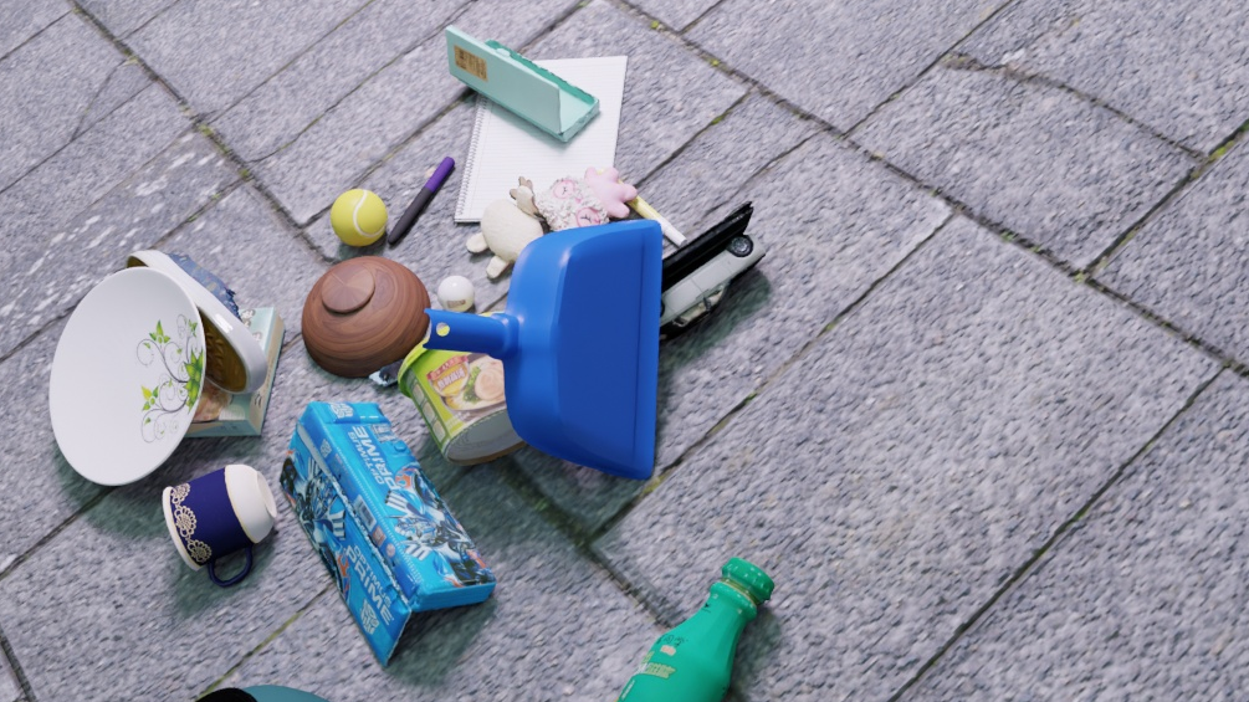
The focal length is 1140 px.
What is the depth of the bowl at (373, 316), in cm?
123.1
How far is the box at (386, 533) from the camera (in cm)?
109.3
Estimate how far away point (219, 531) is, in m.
1.076
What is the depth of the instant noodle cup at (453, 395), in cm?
108.7
